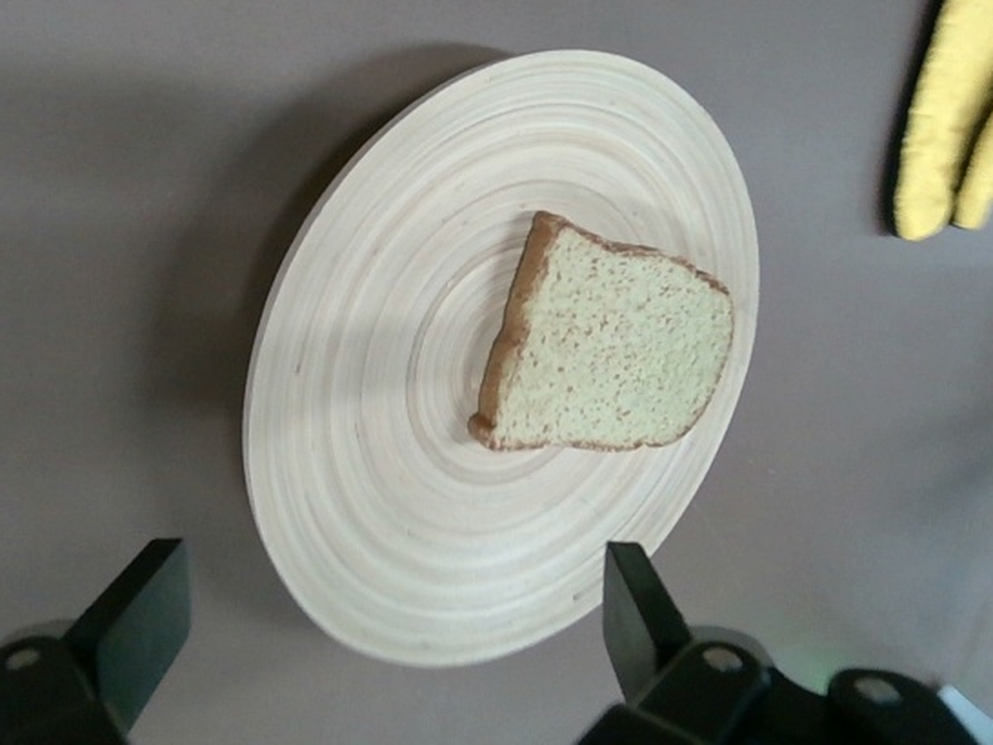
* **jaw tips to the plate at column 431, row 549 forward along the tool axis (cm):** 18
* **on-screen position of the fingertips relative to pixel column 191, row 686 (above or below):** above
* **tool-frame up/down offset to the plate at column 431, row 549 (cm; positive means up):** -7
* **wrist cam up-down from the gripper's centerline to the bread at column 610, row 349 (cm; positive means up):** 3
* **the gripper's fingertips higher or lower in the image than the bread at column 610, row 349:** lower
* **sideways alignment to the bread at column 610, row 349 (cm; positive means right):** 10
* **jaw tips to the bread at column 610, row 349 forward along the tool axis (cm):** 21
